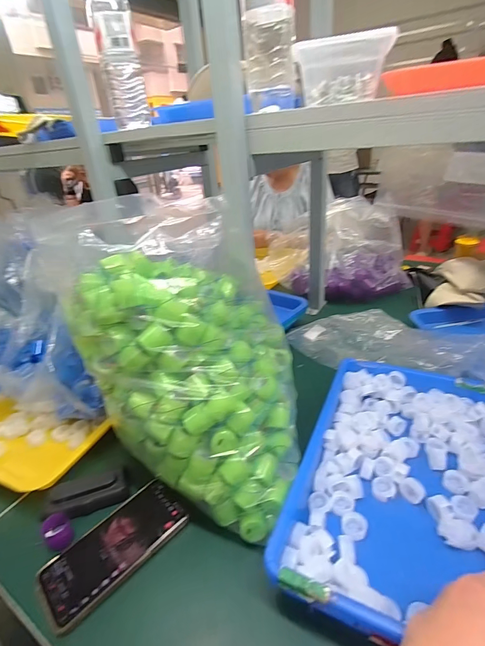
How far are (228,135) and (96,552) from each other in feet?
1.76

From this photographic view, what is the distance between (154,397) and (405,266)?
0.92 m

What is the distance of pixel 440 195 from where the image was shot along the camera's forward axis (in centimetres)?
63.5

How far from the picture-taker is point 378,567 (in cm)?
36.4

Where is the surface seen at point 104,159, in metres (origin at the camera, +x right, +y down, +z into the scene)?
(-0.252, -0.298, 0.625)

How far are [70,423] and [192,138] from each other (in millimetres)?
579

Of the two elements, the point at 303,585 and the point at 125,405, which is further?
the point at 125,405

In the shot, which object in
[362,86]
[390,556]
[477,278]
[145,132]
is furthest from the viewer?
[477,278]

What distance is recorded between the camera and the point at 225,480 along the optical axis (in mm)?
378

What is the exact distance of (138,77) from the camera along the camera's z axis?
0.57 metres

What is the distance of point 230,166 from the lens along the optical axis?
46.9cm

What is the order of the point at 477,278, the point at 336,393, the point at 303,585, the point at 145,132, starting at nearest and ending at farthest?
the point at 303,585 → the point at 336,393 → the point at 145,132 → the point at 477,278

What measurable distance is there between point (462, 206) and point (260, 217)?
94.5cm

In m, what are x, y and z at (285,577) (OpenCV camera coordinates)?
(0.039, 0.232, 0.312)

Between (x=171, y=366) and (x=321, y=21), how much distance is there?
66.6 cm

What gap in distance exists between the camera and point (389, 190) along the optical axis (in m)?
0.83

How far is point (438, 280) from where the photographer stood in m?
0.92

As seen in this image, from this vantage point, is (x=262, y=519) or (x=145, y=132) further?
(x=145, y=132)

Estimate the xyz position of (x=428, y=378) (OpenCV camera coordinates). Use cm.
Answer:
(29.8, 8.9, 54.9)

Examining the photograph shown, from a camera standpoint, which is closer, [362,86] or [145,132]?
[362,86]

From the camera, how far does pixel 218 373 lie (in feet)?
1.30

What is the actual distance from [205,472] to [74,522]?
0.20 metres

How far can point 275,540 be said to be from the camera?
352mm
